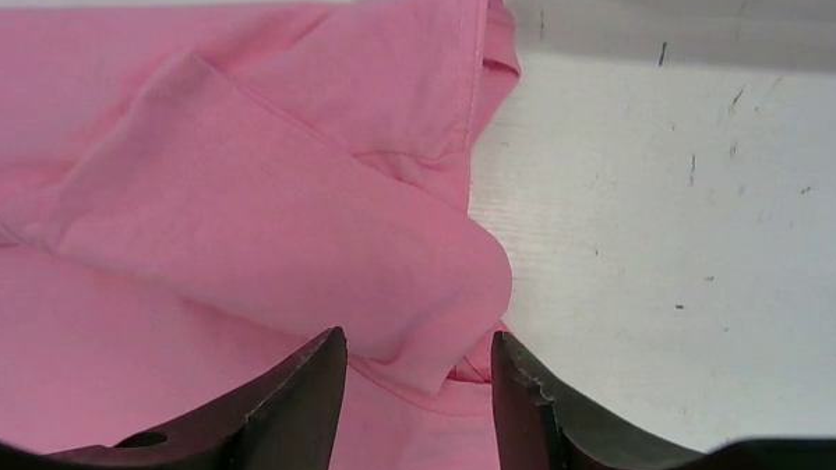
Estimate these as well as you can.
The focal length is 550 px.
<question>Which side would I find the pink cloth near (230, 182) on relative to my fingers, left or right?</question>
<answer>left</answer>
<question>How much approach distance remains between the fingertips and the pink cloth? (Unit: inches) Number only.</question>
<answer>4</answer>
